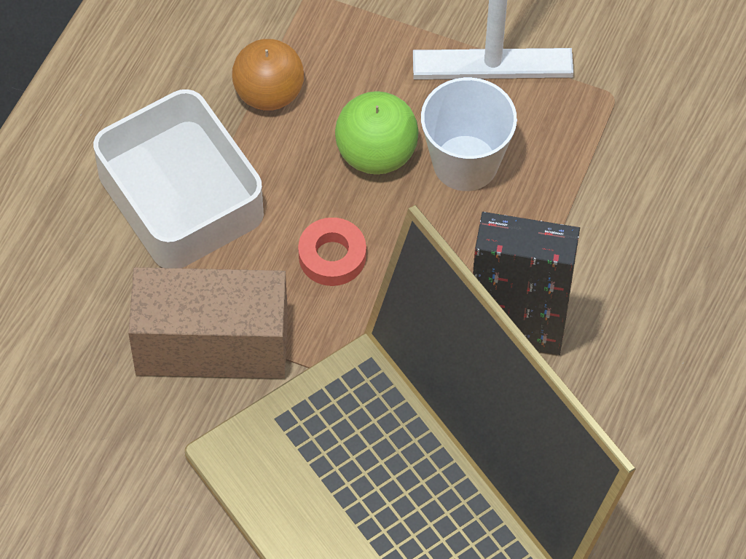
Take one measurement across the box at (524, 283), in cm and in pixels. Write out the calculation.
Real span ≈ 8.7 cm
Opposite edges: (474, 275), (570, 291)
Apparent span = √((570 − 474)² + (291 − 275)²) = 97 px
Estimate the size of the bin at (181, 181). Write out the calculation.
Real span ≈ 15.7 cm
Opposite edges: (134, 112), (224, 245)
Apparent span = √((224 − 134)² + (245 − 112)²) = 161 px
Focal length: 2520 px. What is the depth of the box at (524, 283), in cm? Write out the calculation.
Depth = focal length × real span / apparent span = 2520 × 8.7 / 97 = 226.0 cm
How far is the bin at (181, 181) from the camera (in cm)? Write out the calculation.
Depth = focal length × real span / apparent span = 2520 × 15.7 / 161 = 245.7 cm
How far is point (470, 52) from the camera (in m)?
2.535
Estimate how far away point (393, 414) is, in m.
2.341
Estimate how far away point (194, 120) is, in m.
2.500
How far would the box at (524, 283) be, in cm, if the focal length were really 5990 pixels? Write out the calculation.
Depth = focal length × real span / apparent span = 5990 × 8.7 / 97 = 537.2 cm
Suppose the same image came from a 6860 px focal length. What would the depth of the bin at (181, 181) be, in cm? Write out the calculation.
Depth = focal length × real span / apparent span = 6860 × 15.7 / 161 = 669.0 cm
